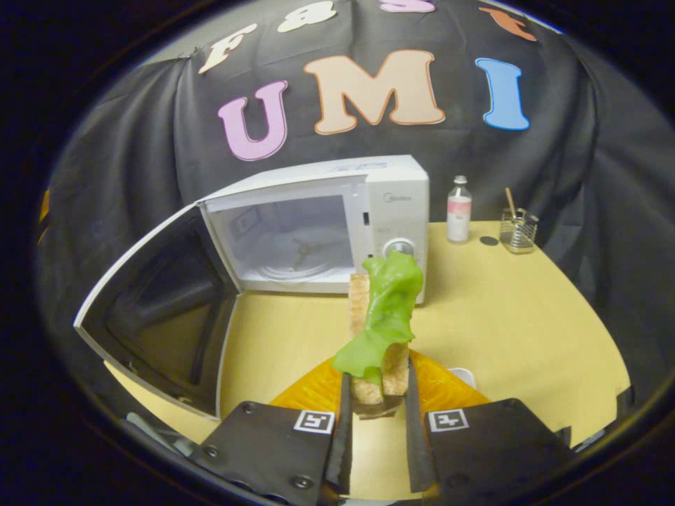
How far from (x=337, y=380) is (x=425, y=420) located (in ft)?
0.183

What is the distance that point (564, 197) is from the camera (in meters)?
0.456

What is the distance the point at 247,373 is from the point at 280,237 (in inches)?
12.75

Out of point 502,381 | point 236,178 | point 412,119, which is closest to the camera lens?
point 502,381

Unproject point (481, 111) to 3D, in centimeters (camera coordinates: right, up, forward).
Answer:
(37.7, 46.5, 41.2)

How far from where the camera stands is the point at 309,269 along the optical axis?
0.456m

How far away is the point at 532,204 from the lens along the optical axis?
0.525 m

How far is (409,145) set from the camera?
54.2 cm

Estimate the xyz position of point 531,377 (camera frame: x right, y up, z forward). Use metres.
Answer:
(0.276, -0.216, 0.188)

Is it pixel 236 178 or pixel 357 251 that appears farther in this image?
pixel 236 178

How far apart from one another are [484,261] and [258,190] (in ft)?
1.678

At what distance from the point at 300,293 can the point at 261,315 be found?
3.98 inches

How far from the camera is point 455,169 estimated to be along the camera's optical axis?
54.8 centimetres

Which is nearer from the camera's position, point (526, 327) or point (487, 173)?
point (526, 327)

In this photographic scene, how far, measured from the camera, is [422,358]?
11.7 centimetres

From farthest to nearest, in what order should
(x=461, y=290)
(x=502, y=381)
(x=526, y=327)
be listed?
1. (x=461, y=290)
2. (x=526, y=327)
3. (x=502, y=381)

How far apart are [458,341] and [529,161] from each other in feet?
2.105

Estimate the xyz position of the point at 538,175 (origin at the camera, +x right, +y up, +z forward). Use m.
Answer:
(0.618, 0.295, 0.459)

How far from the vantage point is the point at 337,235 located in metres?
0.469

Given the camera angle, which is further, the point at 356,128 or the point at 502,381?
the point at 356,128

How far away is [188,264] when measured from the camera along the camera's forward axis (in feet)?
1.063

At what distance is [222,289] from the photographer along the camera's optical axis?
418mm

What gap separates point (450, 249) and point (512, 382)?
1.314 feet
